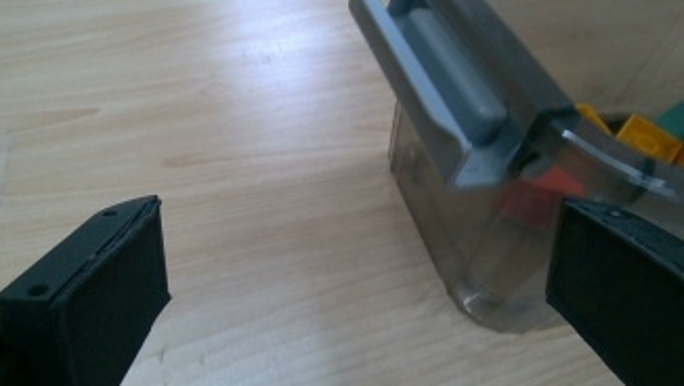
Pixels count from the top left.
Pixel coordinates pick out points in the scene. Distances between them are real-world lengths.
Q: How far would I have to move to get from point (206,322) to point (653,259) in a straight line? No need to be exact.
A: approx. 17 cm
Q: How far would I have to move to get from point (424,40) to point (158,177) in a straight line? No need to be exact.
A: approx. 16 cm
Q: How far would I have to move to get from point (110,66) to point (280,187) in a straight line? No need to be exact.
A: approx. 15 cm
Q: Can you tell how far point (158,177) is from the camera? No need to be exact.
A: approx. 24 cm
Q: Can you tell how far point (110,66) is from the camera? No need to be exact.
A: approx. 29 cm
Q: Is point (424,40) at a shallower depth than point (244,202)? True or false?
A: true
